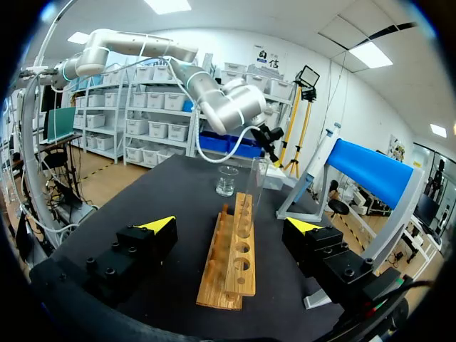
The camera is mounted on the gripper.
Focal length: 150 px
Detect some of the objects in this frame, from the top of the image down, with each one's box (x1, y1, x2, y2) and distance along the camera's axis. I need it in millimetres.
1. white plastic storage bin: [224, 63, 247, 73]; 1676 mm
2. white plastic storage bin: [153, 66, 171, 81]; 1664 mm
3. white plastic storage bin: [135, 66, 155, 83]; 1631 mm
4. white plastic storage bin: [222, 71, 243, 85]; 1708 mm
5. white plastic storage bin: [246, 73, 268, 92]; 1662 mm
6. white plastic storage bin: [268, 78, 293, 100]; 1637 mm
7. white plastic storage bin: [147, 93, 165, 109]; 1774 mm
8. white plastic storage bin: [164, 93, 186, 111]; 1726 mm
9. white plastic storage bin: [133, 93, 147, 108]; 1794 mm
10. white plastic storage bin: [126, 119, 148, 135]; 1855 mm
11. white plastic storage bin: [149, 121, 168, 138]; 1924 mm
12. white plastic storage bin: [168, 123, 189, 142]; 1953 mm
13. blue plastic bin: [200, 131, 229, 152]; 1854 mm
14. white metal shelf: [125, 134, 187, 147]; 1966 mm
15. blue plastic bin: [228, 136, 262, 158]; 1835 mm
16. clear glass beaker: [216, 165, 239, 197]; 465 mm

